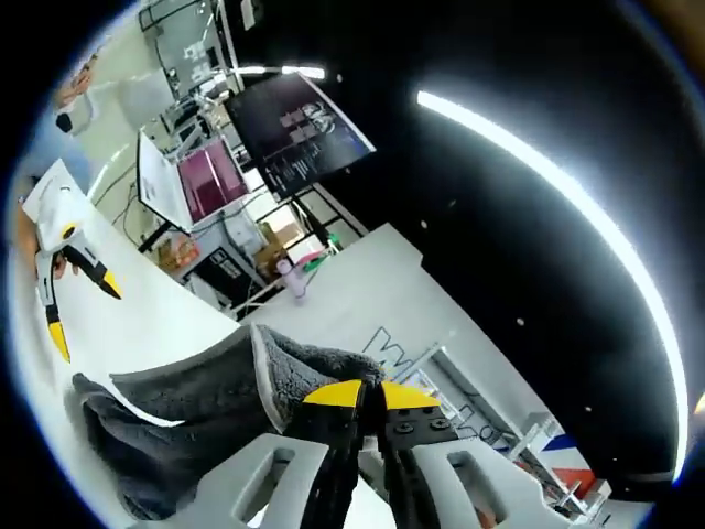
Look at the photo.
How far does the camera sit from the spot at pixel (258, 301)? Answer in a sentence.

Measured from the camera, the spot at pixel (258, 301) is 9.1 ft away.

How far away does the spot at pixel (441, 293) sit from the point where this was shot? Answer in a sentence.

The estimated depth of the spot at pixel (441, 293) from the camera is 9.9 ft.

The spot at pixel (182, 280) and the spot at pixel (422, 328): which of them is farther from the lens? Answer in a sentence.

Between the spot at pixel (182, 280) and the spot at pixel (422, 328), the more distant from the lens is the spot at pixel (422, 328).

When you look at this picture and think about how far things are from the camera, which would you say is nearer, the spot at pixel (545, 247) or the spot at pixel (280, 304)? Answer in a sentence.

The spot at pixel (545, 247) and the spot at pixel (280, 304) differ in depth, and the closer of them is the spot at pixel (545, 247).

